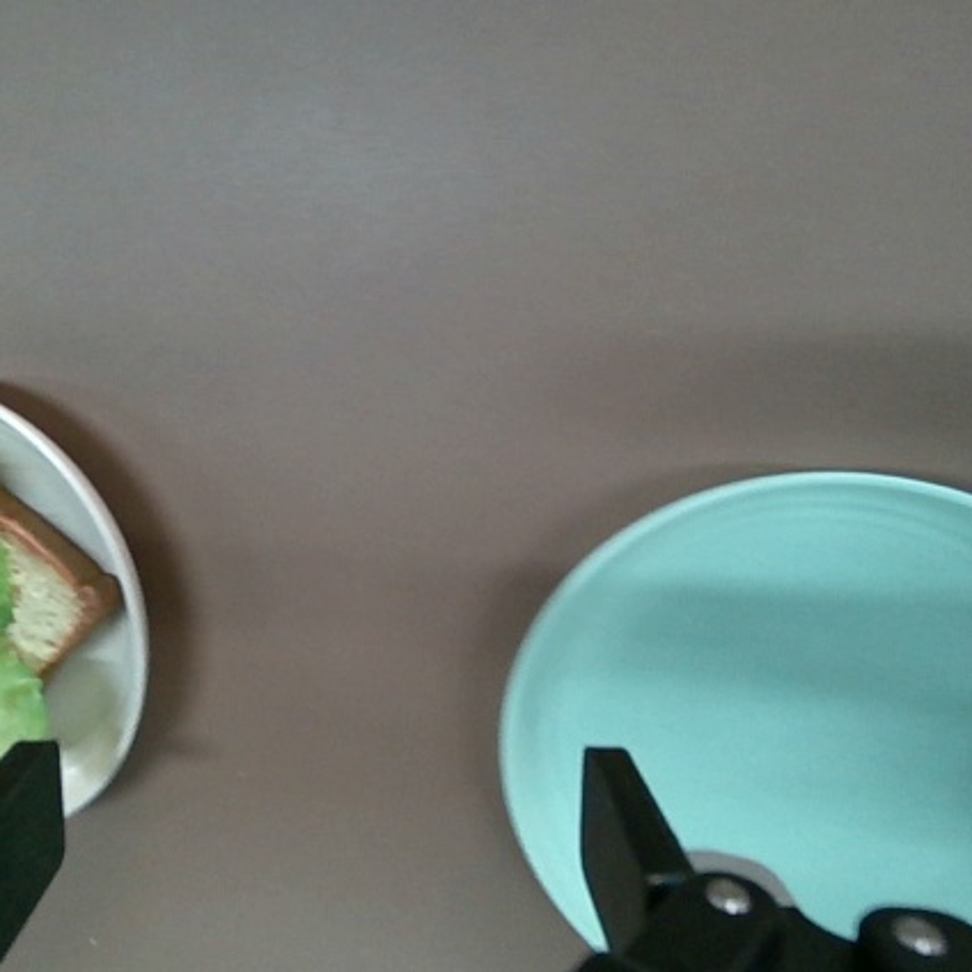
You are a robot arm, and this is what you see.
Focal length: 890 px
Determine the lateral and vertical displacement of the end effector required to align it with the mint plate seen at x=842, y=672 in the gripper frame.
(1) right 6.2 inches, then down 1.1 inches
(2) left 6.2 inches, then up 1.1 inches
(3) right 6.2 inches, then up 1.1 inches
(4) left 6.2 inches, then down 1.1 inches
1
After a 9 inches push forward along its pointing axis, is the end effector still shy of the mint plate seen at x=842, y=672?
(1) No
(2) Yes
1
